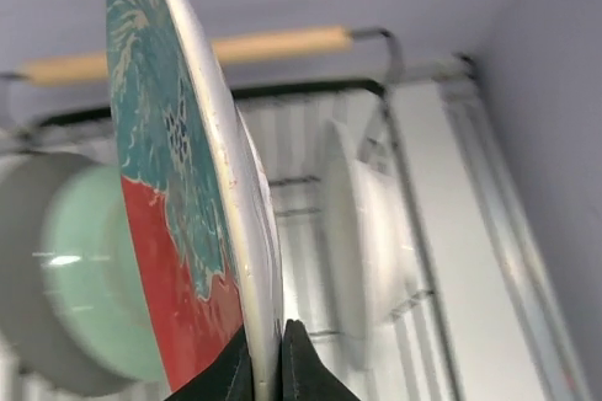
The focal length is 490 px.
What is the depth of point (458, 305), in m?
0.51
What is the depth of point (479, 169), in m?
0.56
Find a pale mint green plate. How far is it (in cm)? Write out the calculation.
Location: (92, 277)
Opposite edges: (71, 180), (114, 372)
Size in pixels = √((114 − 71)² + (372 − 180)²) = 197 px
Actual size ≈ 15.0 cm
Distance from the camera = focal length × actual size ÷ size in pixels = 490 × 15.0 ÷ 197 = 37.3 cm
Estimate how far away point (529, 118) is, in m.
0.56
